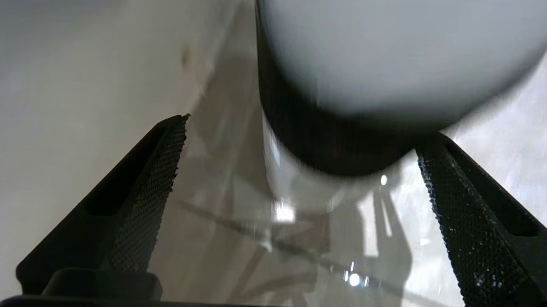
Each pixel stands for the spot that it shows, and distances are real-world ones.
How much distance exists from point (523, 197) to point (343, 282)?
6.01 inches

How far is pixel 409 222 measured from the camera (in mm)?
228

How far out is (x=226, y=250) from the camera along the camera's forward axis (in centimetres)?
21.5

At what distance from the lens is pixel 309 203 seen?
22.7 cm

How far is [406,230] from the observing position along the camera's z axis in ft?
0.74

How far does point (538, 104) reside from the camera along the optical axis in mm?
258

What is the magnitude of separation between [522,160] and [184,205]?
0.26 m

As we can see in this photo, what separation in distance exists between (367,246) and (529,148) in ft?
0.51

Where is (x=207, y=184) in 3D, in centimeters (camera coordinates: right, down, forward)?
(-4.7, 2.2, 22.6)

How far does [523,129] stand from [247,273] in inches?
9.52

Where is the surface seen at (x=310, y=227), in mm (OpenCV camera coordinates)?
(26, 52, 222)

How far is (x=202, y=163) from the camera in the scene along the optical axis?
22.9 cm

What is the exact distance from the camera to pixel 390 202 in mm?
231

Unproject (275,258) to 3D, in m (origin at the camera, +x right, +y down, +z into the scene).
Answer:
(0.001, 0.071, 0.215)

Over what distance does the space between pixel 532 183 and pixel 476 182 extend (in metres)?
0.21

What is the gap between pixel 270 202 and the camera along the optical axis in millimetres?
226

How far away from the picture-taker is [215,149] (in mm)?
232

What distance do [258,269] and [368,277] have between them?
75 millimetres
